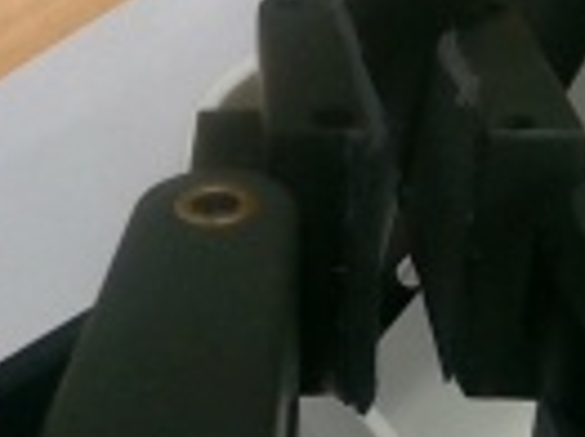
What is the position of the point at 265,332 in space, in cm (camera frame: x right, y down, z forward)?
(-0.2, 0.8, 6.8)

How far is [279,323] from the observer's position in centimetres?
7.0

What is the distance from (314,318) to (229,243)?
0.063 ft

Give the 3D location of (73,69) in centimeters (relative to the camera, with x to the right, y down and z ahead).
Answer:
(-6.2, -4.3, 27.3)

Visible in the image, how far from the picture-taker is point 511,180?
0.087 metres

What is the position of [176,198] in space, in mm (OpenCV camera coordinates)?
(-10, -2, 84)

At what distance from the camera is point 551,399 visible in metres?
0.088

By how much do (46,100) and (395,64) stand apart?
7.24 inches

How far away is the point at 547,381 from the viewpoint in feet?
0.294

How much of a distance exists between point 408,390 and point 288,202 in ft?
0.521

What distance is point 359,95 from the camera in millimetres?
93

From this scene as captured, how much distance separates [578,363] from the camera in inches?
3.29

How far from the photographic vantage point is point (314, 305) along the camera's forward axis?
0.307 ft

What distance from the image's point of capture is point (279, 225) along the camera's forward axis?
0.080 m

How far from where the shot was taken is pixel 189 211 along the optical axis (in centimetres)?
8.3
